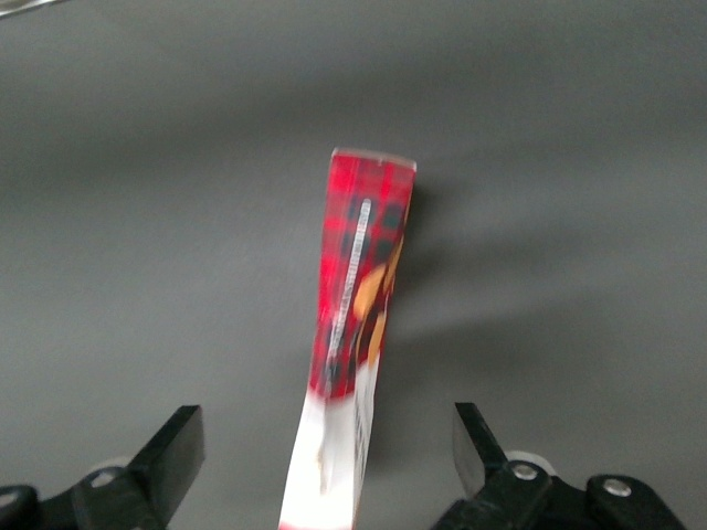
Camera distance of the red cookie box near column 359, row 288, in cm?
20.3
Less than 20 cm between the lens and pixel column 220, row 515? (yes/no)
No.
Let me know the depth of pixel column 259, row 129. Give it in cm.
30.6
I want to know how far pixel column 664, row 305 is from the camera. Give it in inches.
11.8
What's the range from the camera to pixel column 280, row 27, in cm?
29.8
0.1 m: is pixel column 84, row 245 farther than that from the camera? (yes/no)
Yes.
